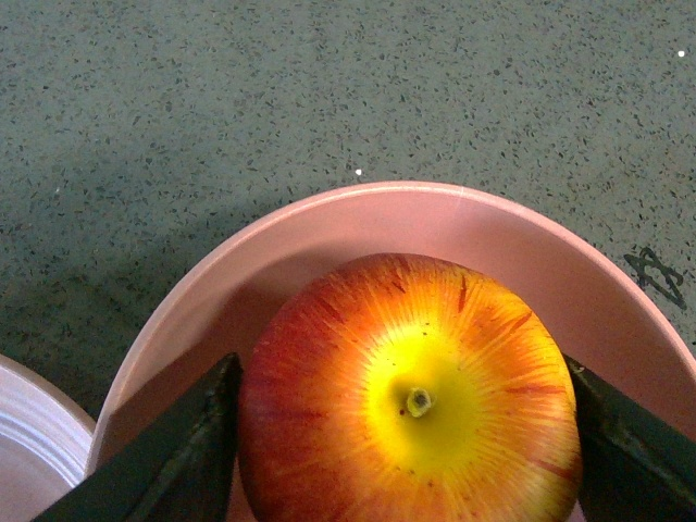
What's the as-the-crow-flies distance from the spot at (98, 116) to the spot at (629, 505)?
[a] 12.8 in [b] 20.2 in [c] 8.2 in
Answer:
c
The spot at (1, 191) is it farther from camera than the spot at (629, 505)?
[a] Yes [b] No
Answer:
a
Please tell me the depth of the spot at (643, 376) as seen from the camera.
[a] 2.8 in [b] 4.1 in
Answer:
b
